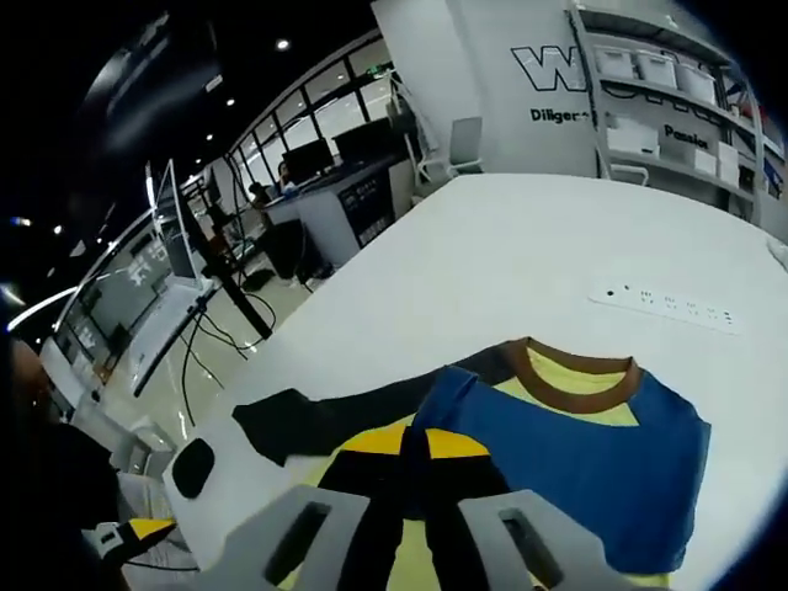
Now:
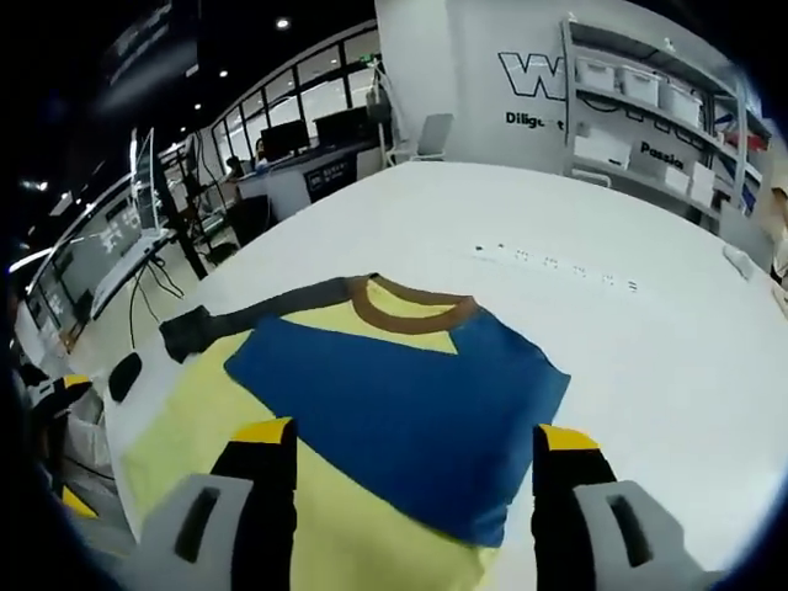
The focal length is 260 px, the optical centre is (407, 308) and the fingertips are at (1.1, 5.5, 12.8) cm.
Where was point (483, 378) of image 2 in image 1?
[661, 444]
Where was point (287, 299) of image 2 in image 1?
[445, 381]
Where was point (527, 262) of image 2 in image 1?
[653, 305]
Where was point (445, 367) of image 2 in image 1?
[634, 441]
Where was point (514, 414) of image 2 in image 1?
[691, 479]
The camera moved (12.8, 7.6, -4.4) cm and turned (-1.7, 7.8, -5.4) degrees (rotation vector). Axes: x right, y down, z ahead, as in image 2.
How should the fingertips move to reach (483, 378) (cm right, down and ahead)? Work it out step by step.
Match in image 1: (661, 444)
Lens distortion: too large to triangulate
Depth by eye ≈ 19.0 cm
Right of the camera ≈ 5.8 cm
Down from the camera ≈ 5.4 cm
Offset = (right, down, depth) - fingertips = (5.8, 5.4, 19.0) - (1.1, 5.5, 12.8) = (4.7, -0.1, 6.2) cm
If I closed now, would that point be between the fingertips? no
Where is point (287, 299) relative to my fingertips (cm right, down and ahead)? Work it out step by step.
Match in image 1: (445, 381)
Lens distortion: too large to triangulate
Depth by eye ≈ 29.3 cm
Right of the camera ≈ -14.7 cm
Down from the camera ≈ -1.1 cm
Offset = (right, down, depth) - fingertips = (-14.7, -1.1, 29.3) - (1.1, 5.5, 12.8) = (-15.8, -6.6, 16.5) cm
If I closed now, would that point be between the fingertips? no
